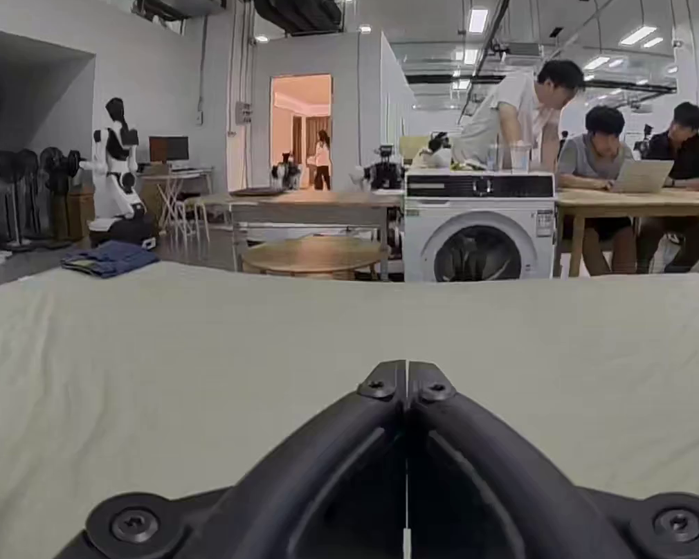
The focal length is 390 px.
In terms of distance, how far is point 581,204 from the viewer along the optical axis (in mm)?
1300

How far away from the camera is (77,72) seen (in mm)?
3909

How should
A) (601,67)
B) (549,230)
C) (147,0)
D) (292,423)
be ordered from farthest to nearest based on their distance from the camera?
(601,67) > (147,0) > (549,230) > (292,423)

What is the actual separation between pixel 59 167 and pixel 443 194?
14.522 feet

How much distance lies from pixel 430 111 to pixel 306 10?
3.95 meters

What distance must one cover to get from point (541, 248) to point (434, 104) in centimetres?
745.1

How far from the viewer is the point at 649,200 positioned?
126.1 centimetres

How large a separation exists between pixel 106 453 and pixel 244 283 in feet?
2.29

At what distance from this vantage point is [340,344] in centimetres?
70.0

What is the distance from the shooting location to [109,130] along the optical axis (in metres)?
3.17

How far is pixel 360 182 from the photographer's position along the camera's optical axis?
9.495 ft

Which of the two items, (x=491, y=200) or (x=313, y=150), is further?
(x=313, y=150)

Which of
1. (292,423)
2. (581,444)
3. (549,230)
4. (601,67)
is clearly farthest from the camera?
(601,67)

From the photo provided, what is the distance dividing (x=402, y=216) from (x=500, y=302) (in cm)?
72.2

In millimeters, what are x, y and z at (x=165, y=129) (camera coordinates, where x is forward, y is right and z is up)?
(5336, -2882, 2133)

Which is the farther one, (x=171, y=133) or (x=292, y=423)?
(x=171, y=133)

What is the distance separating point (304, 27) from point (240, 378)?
643.3 cm

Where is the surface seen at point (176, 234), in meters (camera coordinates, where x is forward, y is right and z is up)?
(4.367, -2.043, 0.451)

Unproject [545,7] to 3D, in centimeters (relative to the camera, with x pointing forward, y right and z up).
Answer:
(656.7, 436.8, 601.9)

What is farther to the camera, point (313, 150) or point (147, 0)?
point (313, 150)

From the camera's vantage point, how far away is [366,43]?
565.6 centimetres

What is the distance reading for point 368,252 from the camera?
1972 mm

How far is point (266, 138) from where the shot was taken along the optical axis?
6.34 m
